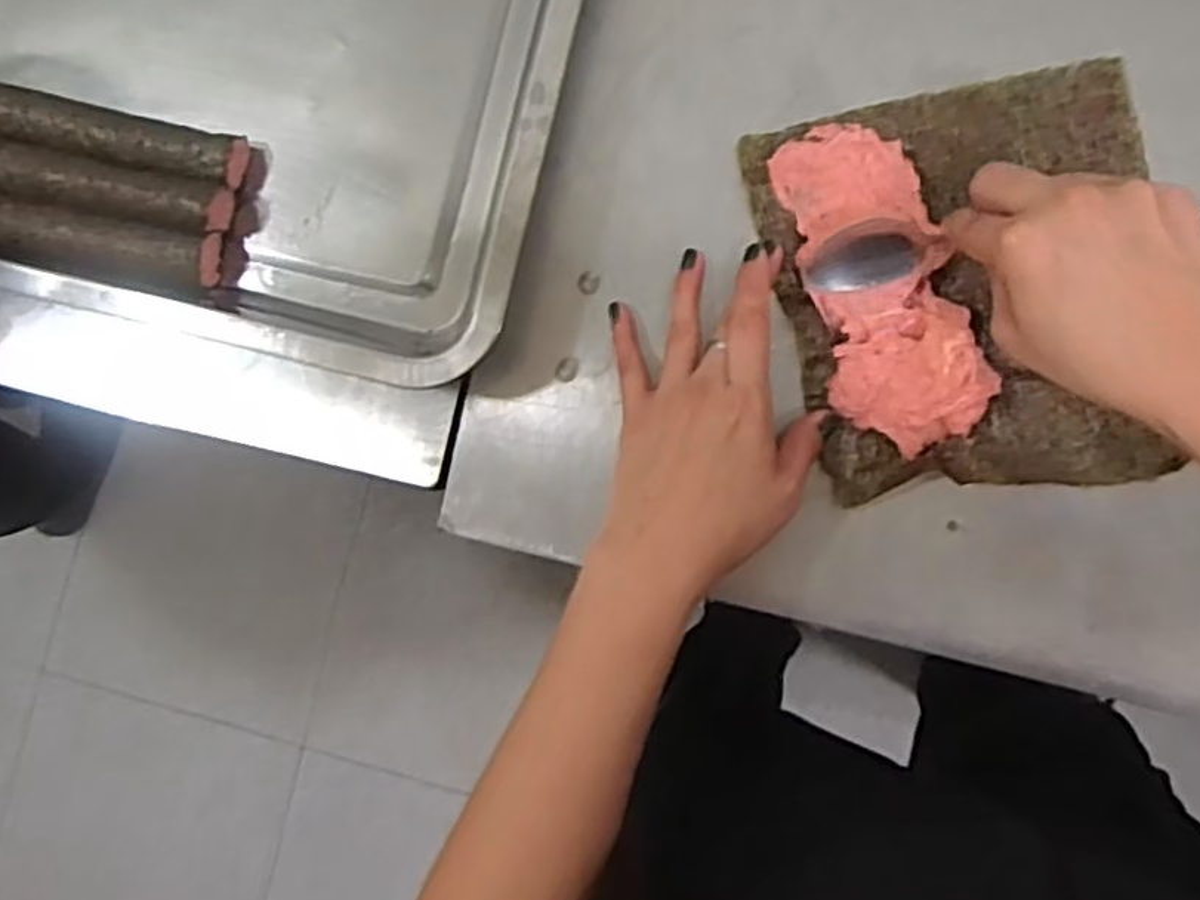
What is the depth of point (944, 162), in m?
0.420
